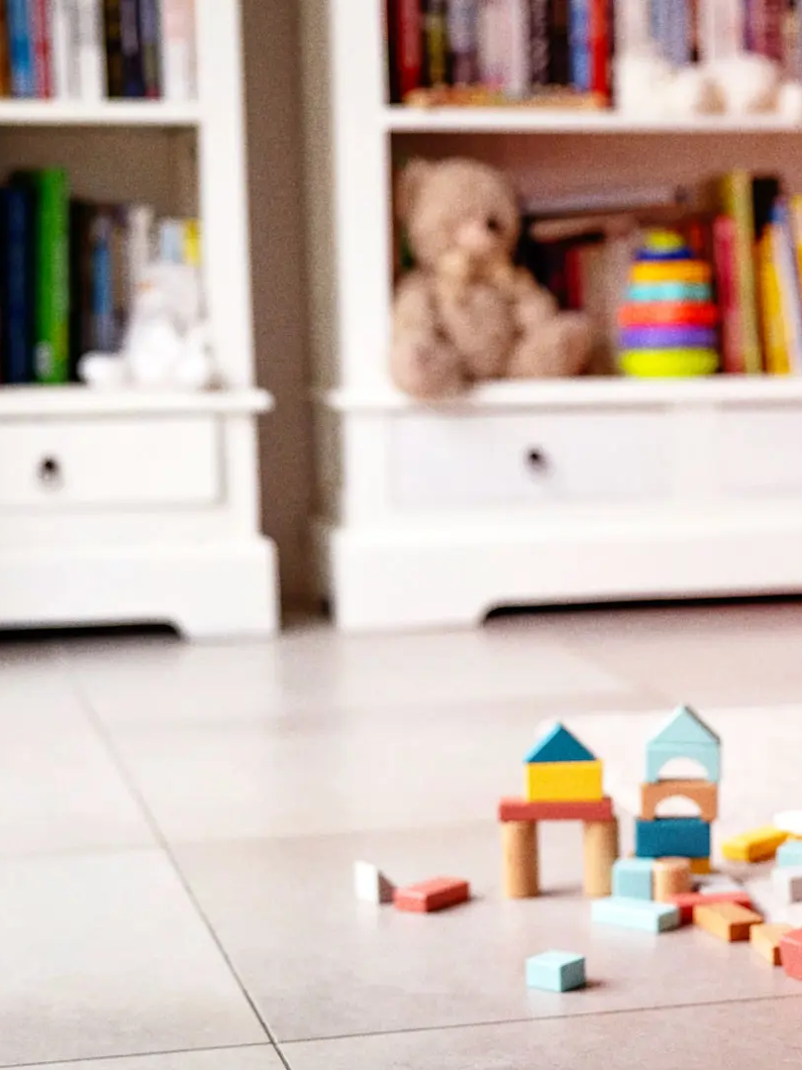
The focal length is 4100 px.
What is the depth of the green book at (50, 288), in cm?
607.8
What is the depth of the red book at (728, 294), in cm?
632.5
